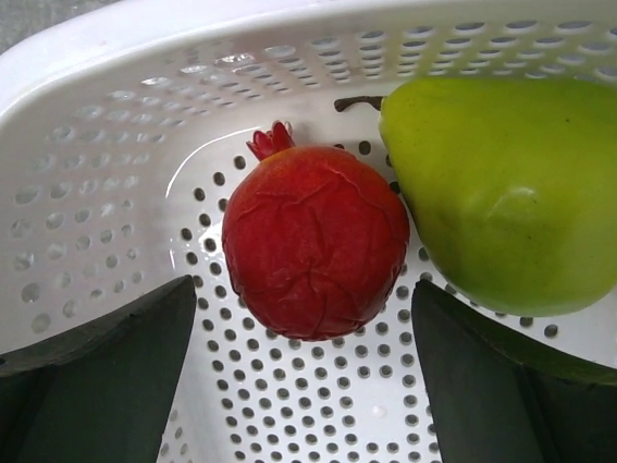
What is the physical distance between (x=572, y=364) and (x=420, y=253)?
109 millimetres

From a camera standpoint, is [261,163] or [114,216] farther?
[114,216]

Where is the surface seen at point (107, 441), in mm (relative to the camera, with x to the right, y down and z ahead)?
(-43, 45, 91)

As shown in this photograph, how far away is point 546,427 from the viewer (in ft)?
0.199

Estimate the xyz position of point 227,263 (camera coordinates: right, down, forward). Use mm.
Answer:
(-26, 10, 139)

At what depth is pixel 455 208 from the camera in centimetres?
12.0

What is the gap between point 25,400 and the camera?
0.066 meters

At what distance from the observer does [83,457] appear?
3.22 inches

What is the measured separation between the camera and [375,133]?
170 mm

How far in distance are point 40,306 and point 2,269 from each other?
0.069 ft

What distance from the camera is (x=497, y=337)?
0.300 ft

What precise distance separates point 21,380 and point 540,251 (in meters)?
0.118

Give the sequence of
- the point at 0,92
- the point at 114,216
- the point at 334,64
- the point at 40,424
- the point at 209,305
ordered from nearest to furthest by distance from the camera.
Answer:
the point at 40,424 → the point at 0,92 → the point at 334,64 → the point at 114,216 → the point at 209,305

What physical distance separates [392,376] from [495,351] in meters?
0.132

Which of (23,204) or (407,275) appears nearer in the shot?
(23,204)

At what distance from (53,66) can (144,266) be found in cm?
11.3

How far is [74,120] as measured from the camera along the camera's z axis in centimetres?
12.0

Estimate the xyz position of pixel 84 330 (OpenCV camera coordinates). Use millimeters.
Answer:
(-51, 23, 97)

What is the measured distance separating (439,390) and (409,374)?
94 mm

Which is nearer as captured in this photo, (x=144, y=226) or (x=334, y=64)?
(x=334, y=64)

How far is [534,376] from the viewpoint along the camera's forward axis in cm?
6.8

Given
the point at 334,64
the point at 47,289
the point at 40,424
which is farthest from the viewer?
the point at 47,289

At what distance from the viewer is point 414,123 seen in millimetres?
135
